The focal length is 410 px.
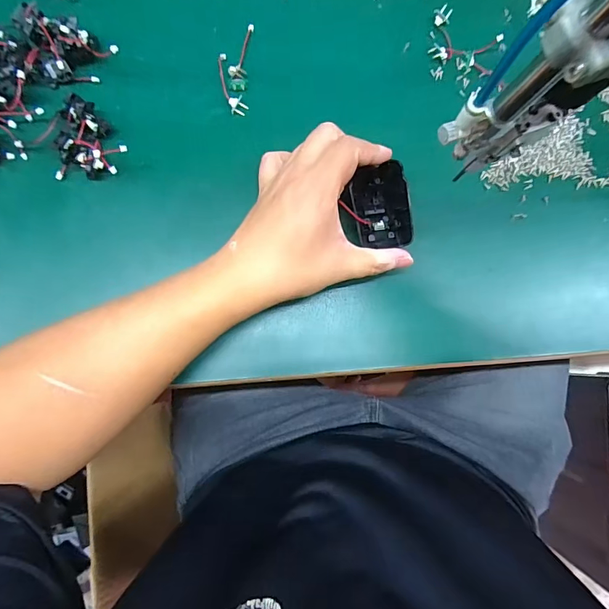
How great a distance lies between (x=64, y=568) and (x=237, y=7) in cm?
44.5

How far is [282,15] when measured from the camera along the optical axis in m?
0.363

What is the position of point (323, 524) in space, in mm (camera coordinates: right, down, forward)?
(15, 177, 332)

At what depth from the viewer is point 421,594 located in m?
0.258

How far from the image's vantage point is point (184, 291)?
28.9cm

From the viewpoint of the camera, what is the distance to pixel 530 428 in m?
0.499

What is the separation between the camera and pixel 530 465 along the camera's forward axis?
0.473 meters

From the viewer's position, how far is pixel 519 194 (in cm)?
37.1

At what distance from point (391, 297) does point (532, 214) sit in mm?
148

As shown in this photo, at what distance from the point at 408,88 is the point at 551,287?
22.2 centimetres

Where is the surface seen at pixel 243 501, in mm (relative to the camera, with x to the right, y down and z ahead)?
(-53, 173, 364)

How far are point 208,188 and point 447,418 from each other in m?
0.381

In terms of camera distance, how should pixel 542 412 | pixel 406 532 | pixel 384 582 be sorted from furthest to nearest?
pixel 542 412, pixel 406 532, pixel 384 582

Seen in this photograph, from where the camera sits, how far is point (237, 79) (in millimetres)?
354

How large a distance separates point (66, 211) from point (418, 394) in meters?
0.436

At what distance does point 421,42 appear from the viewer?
14.64 inches

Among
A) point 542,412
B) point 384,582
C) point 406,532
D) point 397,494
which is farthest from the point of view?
point 542,412

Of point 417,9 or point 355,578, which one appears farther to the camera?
point 417,9

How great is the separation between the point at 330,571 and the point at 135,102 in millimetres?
397

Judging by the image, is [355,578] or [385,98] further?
[385,98]

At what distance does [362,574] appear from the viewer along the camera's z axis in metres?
0.280

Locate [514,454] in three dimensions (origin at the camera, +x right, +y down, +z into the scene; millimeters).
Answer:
(242, 173, 477)

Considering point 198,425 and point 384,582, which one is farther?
point 198,425
